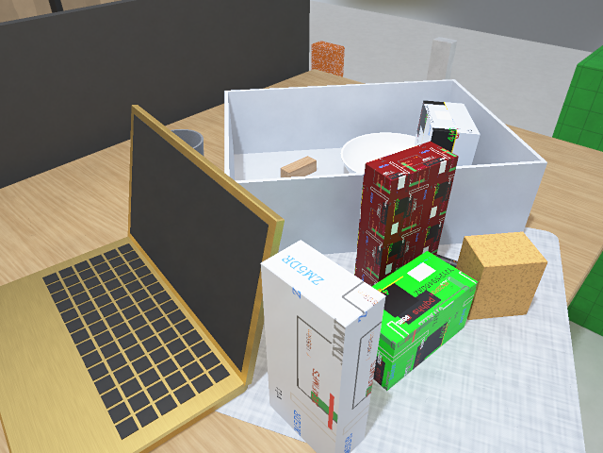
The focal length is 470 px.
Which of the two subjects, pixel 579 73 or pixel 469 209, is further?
pixel 579 73

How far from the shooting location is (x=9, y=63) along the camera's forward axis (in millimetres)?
735

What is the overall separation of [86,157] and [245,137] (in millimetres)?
295

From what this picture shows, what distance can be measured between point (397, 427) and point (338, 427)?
9.6cm

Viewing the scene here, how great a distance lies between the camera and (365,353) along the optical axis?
34.2 centimetres

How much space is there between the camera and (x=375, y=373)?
1.553 ft

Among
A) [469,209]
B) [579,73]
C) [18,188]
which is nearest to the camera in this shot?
[469,209]

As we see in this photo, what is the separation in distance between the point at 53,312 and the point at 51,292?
36 millimetres

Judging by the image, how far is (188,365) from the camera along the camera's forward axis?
0.48m

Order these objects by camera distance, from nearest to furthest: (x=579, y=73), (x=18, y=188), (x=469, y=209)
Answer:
(x=469, y=209) → (x=18, y=188) → (x=579, y=73)

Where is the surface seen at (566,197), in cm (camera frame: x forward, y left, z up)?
(75.3, -41.7, 4.5)

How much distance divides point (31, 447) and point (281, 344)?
0.791 feet

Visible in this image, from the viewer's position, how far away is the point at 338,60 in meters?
2.56

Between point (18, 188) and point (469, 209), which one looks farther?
point (18, 188)

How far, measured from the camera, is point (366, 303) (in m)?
0.32

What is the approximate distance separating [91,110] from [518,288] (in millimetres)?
764

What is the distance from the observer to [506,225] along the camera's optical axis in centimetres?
65.0

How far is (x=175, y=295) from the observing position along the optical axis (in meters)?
0.56

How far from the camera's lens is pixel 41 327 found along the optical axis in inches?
20.38

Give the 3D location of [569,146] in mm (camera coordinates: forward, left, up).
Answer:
(892, -499, 148)

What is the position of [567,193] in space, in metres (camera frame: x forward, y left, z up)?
(0.761, -0.423, 0.052)

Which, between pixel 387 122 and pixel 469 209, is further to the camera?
pixel 387 122

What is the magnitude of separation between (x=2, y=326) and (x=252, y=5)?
2.716ft
